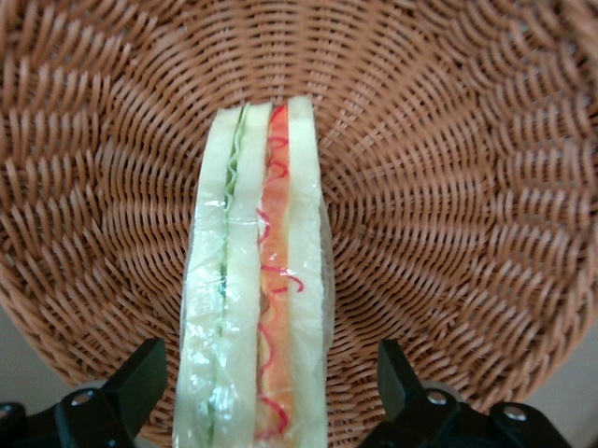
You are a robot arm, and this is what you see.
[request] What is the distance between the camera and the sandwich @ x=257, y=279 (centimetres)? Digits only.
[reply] 12.7
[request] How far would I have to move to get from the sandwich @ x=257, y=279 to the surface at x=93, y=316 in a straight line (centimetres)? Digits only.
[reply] 13.0
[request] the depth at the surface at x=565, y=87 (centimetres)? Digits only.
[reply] 14.3
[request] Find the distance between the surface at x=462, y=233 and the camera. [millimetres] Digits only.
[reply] 196
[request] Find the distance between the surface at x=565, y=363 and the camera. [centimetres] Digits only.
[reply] 23.4
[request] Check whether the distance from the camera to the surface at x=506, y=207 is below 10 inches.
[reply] Yes
